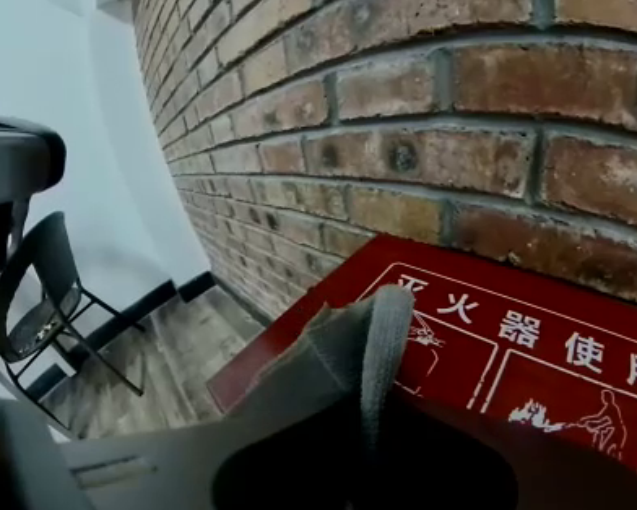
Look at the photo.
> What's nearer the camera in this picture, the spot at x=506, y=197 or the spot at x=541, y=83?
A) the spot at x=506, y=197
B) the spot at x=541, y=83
B
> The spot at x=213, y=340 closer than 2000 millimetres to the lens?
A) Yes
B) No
A
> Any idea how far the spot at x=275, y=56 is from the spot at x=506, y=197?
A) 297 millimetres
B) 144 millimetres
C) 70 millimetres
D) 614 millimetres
A
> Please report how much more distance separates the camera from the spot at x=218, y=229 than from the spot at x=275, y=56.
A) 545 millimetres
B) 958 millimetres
A
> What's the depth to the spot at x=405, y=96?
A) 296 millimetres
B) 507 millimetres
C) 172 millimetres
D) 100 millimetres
C
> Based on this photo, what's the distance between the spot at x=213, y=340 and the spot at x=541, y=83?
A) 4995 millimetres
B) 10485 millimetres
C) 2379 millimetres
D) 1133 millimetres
D
